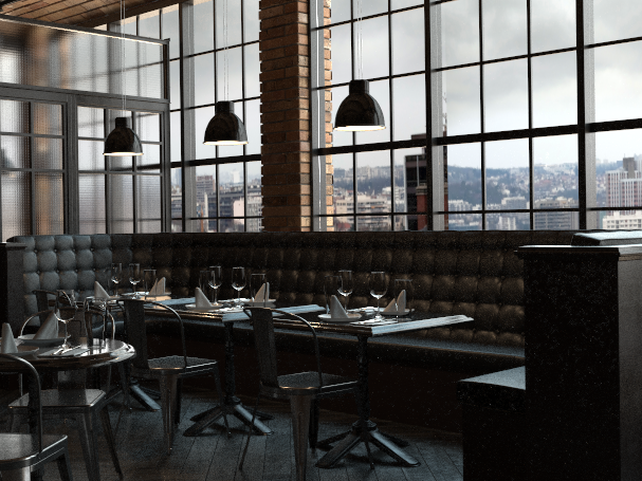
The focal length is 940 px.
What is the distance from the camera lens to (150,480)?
466 centimetres

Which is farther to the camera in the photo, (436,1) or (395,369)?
(436,1)

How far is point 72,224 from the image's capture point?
826 centimetres

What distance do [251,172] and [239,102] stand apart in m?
0.67

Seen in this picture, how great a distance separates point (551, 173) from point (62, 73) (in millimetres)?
4366

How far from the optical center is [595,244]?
4.06 meters

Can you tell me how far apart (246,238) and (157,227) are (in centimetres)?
159

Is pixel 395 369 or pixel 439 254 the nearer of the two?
pixel 395 369

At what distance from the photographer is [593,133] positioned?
623cm

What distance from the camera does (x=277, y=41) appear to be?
793 centimetres

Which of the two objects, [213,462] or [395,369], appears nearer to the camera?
[213,462]

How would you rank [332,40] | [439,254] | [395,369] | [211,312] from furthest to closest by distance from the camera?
[332,40], [439,254], [395,369], [211,312]

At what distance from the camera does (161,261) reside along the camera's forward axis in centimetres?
811

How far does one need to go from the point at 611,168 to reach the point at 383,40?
7.17 ft

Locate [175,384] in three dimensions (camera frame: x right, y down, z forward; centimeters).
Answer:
(-83, 81, 529)

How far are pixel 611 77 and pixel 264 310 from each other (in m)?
2.99

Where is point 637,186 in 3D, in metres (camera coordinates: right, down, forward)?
(2.01, -0.34, 6.04)

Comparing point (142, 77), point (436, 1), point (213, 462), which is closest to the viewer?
point (213, 462)

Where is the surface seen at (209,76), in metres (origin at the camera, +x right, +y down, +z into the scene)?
(-1.06, -1.56, 8.86)

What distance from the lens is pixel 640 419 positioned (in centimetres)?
398

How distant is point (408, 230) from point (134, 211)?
321 centimetres

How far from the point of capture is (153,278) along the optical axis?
21.0 feet

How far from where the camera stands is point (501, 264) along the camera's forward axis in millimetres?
6041
